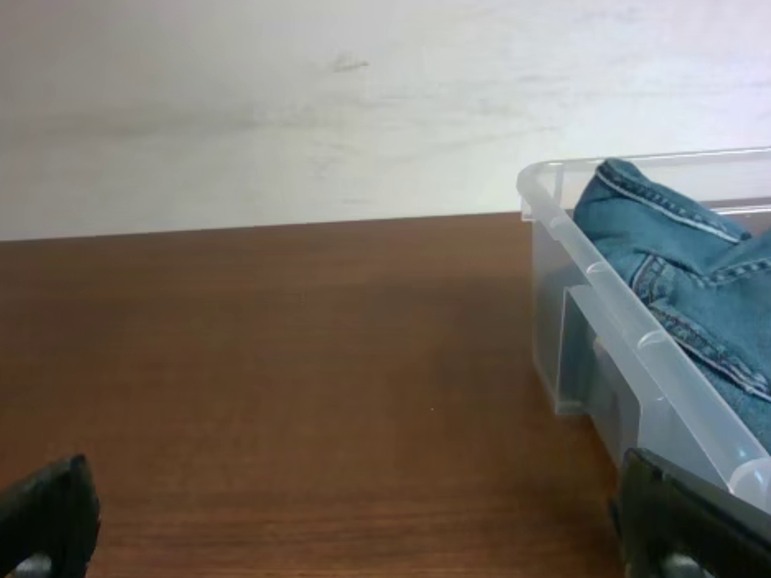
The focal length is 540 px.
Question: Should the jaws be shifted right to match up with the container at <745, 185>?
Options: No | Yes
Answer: Yes

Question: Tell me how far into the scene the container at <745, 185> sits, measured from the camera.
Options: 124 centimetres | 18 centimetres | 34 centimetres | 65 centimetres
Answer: 34 centimetres

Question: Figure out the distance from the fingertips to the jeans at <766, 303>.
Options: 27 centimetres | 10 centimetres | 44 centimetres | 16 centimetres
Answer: 27 centimetres

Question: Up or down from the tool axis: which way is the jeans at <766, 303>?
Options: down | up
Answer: down

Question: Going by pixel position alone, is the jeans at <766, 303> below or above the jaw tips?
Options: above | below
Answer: above

